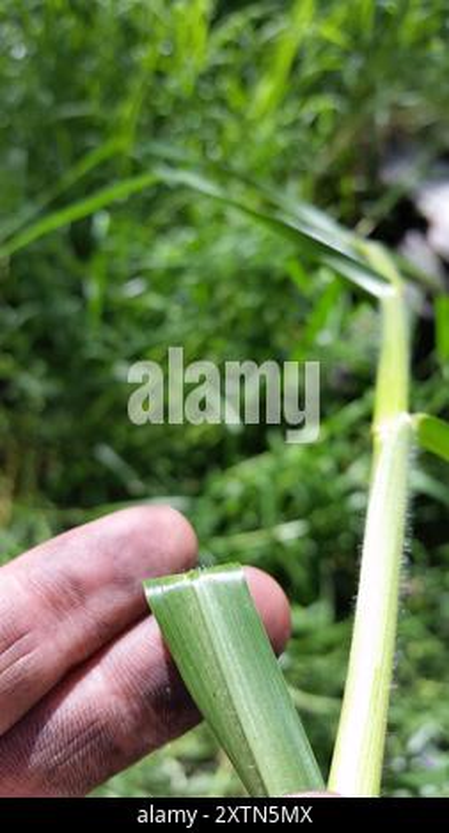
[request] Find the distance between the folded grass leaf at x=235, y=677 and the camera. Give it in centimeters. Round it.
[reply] ~31 cm.
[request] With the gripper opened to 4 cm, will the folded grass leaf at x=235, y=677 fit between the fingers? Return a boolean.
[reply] True
